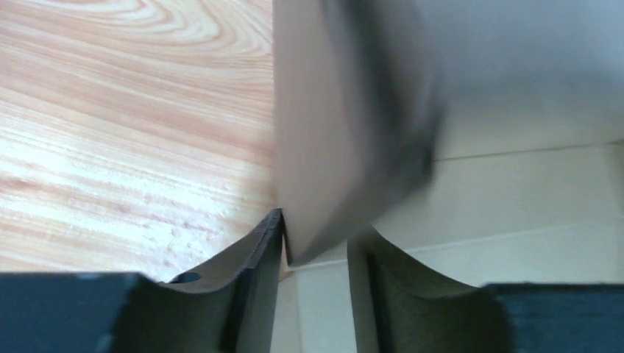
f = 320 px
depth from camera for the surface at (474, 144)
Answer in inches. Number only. 8.8
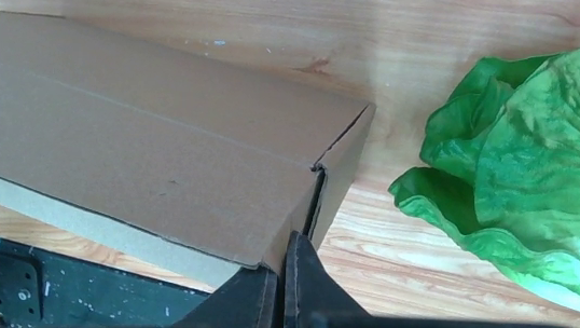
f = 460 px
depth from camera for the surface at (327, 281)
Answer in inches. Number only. 4.0
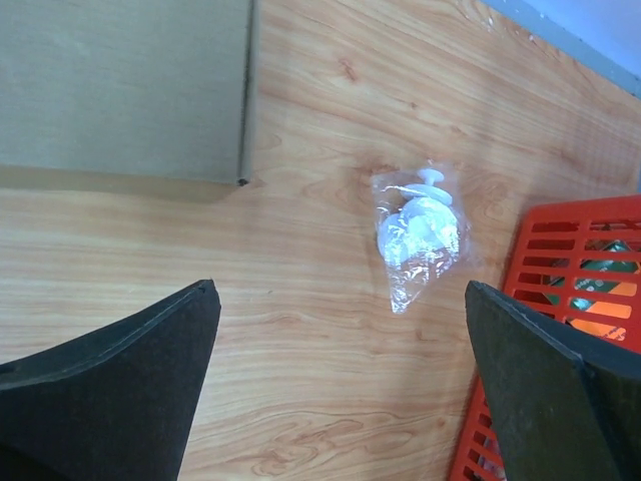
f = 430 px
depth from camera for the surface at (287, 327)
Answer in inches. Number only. 10.6
